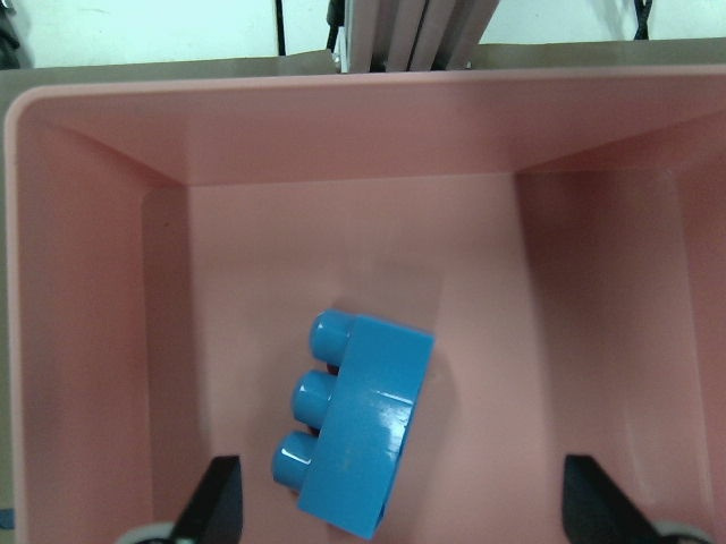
To point my fingers straight at the glossy light blue three-stud brick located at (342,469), up or down in my image?
Answer:
down
is the glossy light blue three-stud brick on the gripper's right side
Answer:
No.
